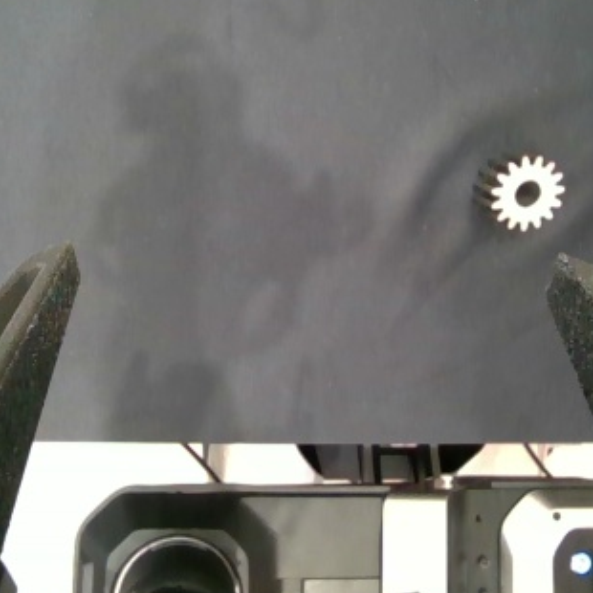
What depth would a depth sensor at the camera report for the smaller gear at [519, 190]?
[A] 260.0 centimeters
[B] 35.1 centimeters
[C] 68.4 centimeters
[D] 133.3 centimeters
B
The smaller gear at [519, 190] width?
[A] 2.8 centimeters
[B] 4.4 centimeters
B
